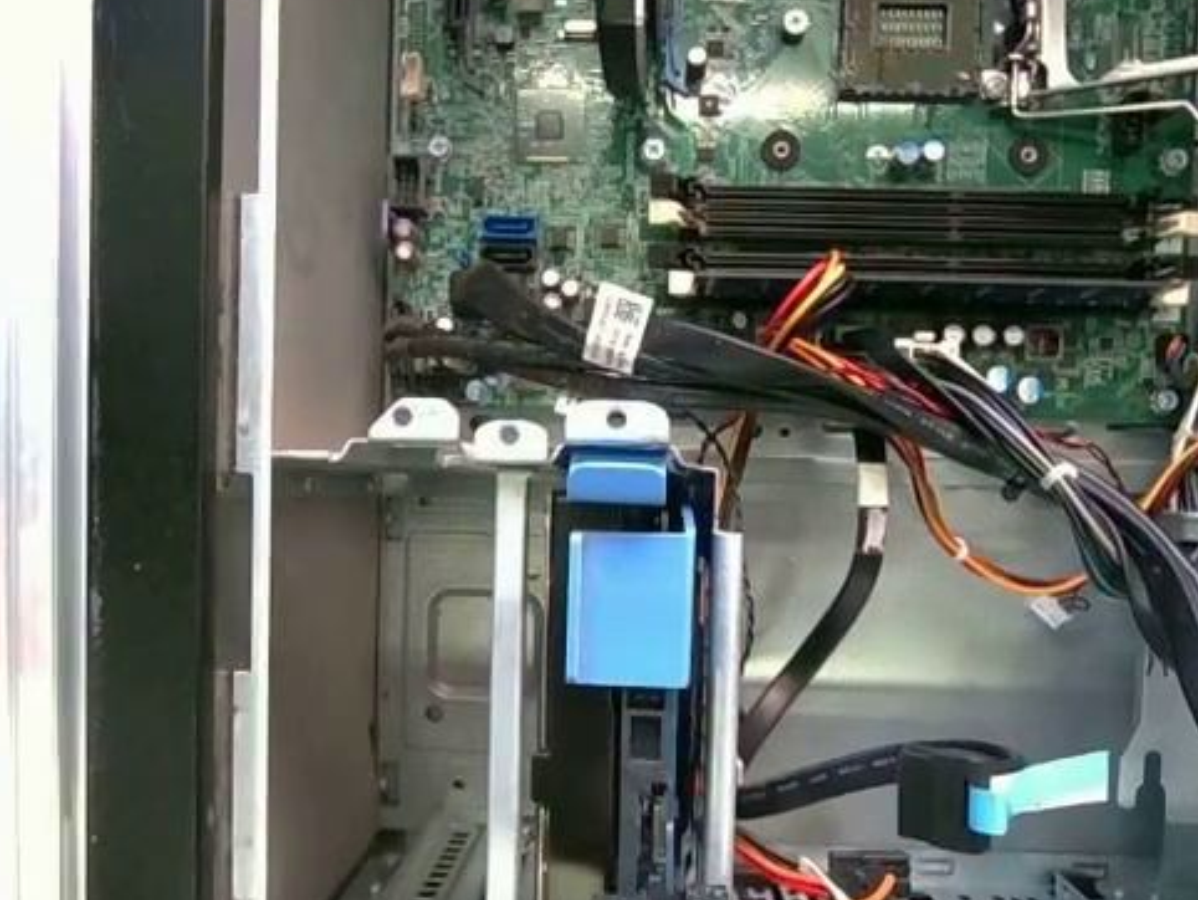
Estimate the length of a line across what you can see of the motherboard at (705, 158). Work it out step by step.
True size: about 24.3 cm
Opposite edges: (392, 147), (1192, 177)
Size in pixels = sqrt((1192 - 392)^2 + (177 - 147)^2) = 801 px
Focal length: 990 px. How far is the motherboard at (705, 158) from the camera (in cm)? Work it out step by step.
Depth = focal length * true size / size in pixels = 990 * 24.3 / 801 = 30.0 cm
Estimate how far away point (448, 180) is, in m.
0.304
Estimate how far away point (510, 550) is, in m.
0.170
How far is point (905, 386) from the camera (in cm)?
24.9
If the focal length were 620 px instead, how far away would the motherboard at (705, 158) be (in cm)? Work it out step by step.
Depth = focal length * true size / size in pixels = 620 * 24.3 / 801 = 18.8 cm
